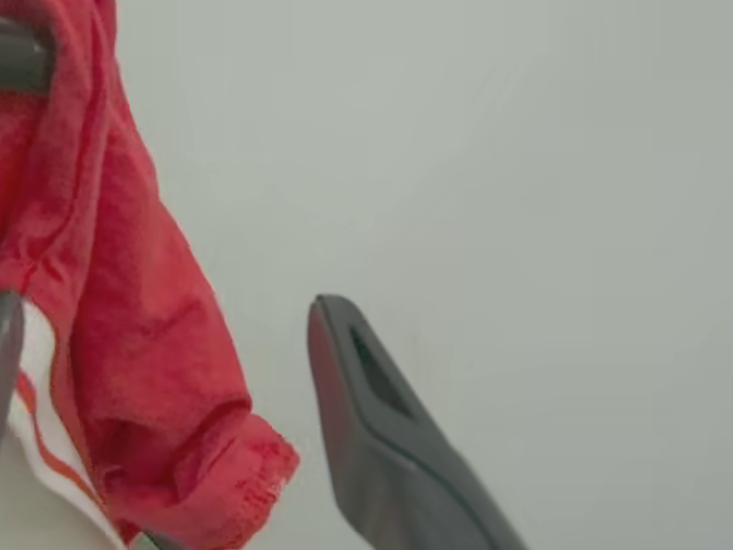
1. Estimate depth: the surface at [408, 210]. In inches, please. Reply in plain English.
The surface at [408, 210] appears at a camera distance of 25.1 inches.
2. Range to the surface at [436, 211] in inches? Reply in plain English.
The camera sees the surface at [436, 211] at a depth of 24.7 inches.
3. Compared to the surface at [60, 186], how much farther from the lens is the surface at [250, 317] in inches? Reply in plain English.
Relative to the surface at [60, 186], the surface at [250, 317] is further back by 24.3 inches.
4. Could you tell me how far apart the surface at [220, 439] and the surface at [60, 186] really are in inches? Reply in plain English.
The real-world distance between the surface at [220, 439] and the surface at [60, 186] is approximately 2.3 inches.
5. Depth of the surface at [674, 162] from the viewer in inches? Reply in plain English.
Looking through the camera, the surface at [674, 162] is about 21.3 inches away.
6. Check which of the surface at [220, 439] and the surface at [150, 54] is farther from the camera. Reply in plain English.
Between the surface at [220, 439] and the surface at [150, 54], the greater distance from the camera belongs to the surface at [150, 54].
